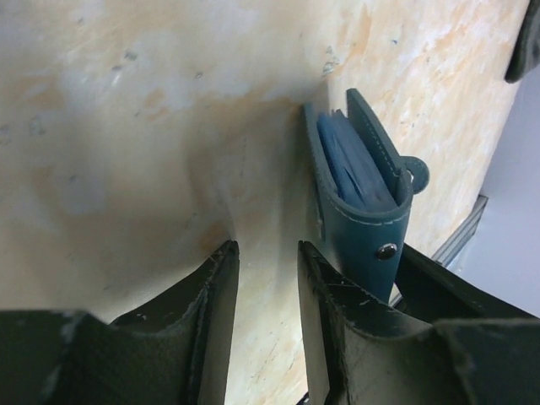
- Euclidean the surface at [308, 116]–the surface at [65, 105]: 89 mm
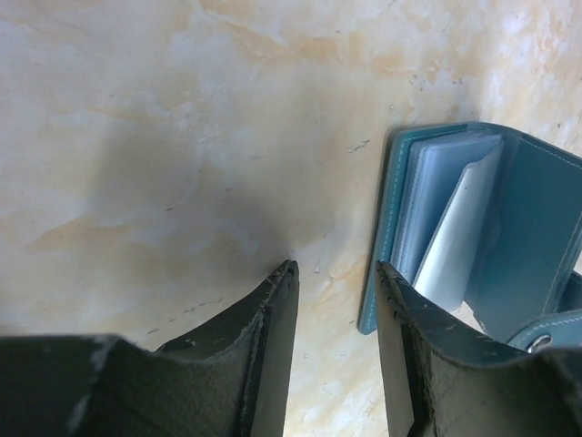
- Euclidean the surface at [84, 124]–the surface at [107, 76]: 12 mm
